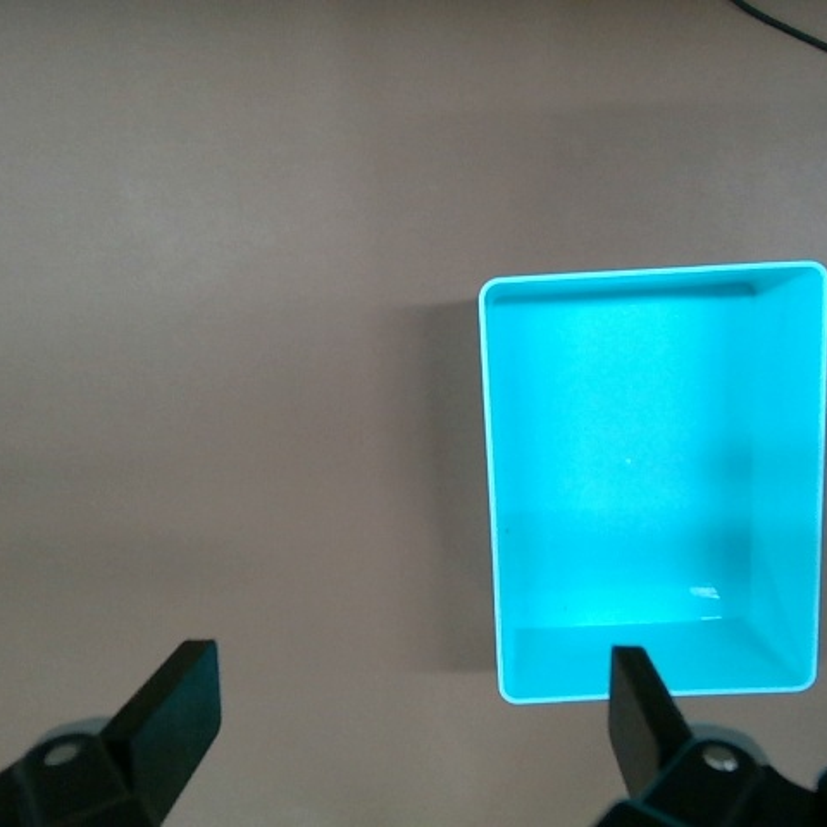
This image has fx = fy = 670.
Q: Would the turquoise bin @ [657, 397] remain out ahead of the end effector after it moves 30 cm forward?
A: yes
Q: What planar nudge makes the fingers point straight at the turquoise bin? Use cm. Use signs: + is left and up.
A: -18.0, 2.9
